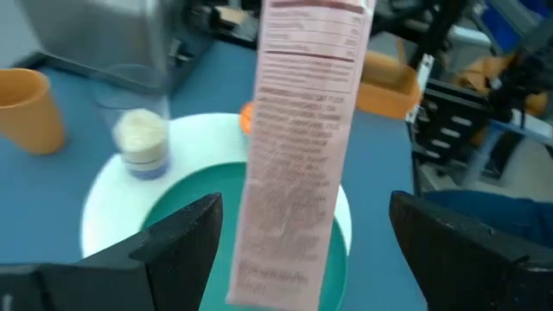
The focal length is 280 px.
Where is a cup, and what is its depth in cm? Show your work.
Position in the image: (31, 125)
Endpoints: (32, 70), (32, 153)
Span in the image = 153 - 70 = 83 px
True span ≈ 11.5 cm
Depth = focal length * true span / span in the image = 280 * 11.5 / 83 = 38.8 cm
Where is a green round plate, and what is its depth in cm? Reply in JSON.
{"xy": [221, 178], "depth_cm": 42.1}
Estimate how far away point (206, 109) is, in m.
0.543
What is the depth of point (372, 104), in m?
0.614
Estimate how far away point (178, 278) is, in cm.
7.3
